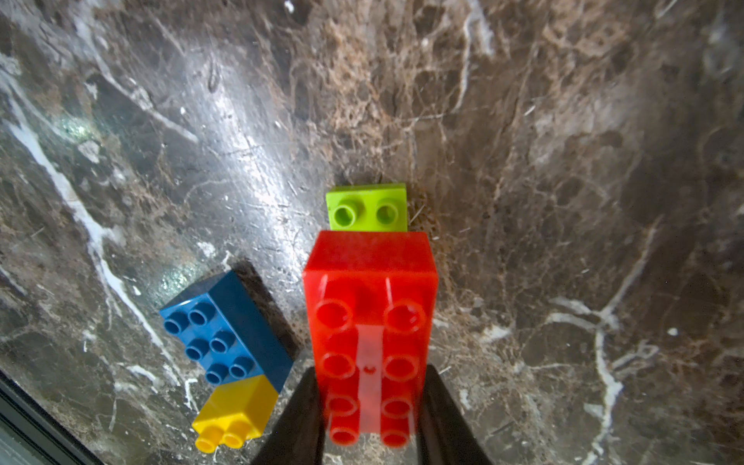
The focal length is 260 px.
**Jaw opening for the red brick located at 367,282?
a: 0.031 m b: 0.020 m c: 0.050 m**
a

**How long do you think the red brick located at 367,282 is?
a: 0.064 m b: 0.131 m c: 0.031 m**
a

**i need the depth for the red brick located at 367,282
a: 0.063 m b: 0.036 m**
a

